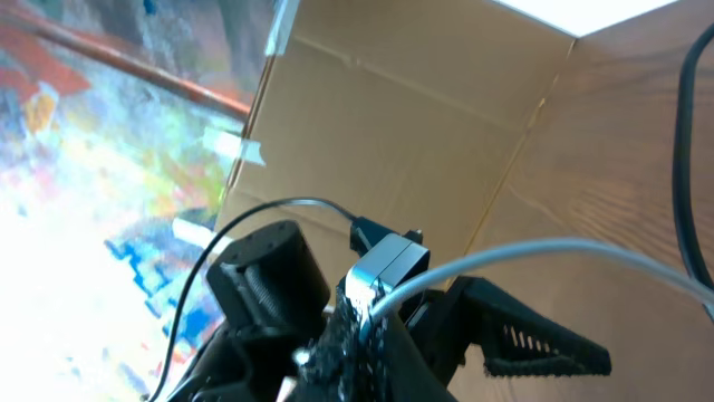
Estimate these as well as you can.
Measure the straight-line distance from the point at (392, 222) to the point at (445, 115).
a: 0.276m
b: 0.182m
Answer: a
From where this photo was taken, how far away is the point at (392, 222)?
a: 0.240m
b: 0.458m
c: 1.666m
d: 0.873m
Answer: d
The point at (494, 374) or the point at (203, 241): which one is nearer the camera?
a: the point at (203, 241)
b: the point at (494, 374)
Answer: b
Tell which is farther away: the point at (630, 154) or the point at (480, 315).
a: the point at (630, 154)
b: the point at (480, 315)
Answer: a
